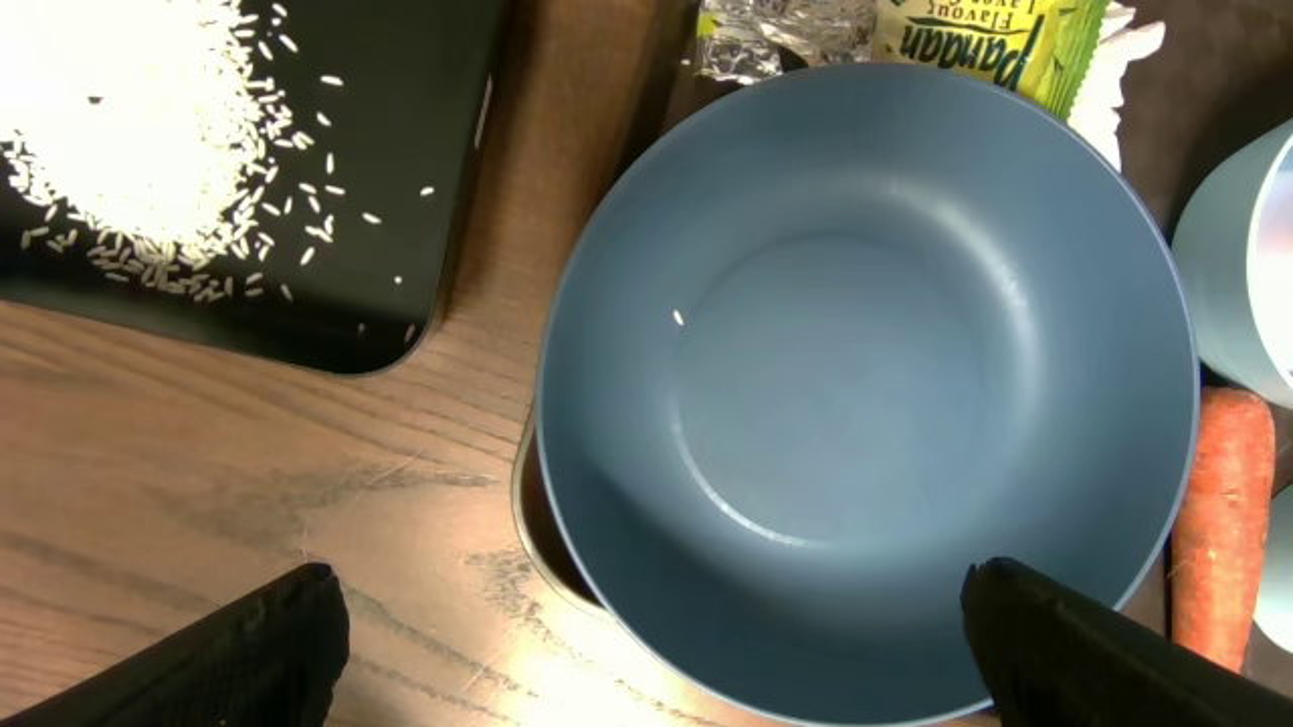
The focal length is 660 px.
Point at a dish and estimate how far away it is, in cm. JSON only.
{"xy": [869, 384], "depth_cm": 24.3}
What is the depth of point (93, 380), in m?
0.24
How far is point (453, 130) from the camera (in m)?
0.23
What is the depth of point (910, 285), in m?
0.24
